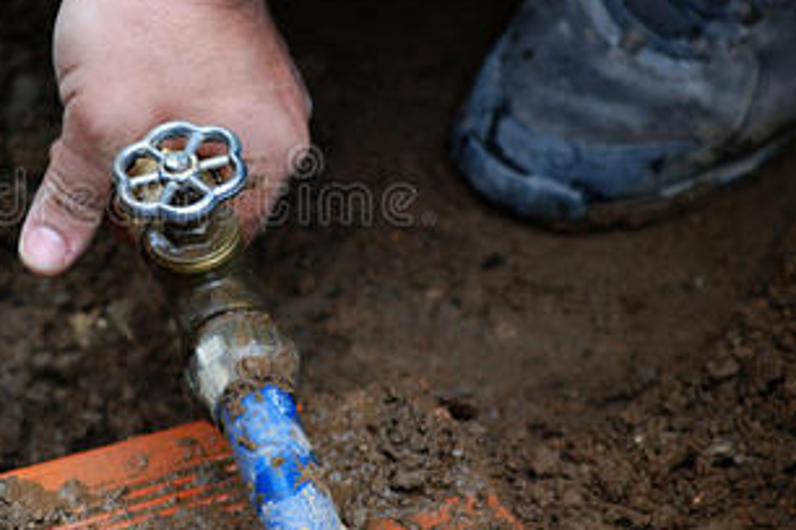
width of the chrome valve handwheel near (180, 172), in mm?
53
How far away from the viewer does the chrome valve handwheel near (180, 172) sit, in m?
0.693
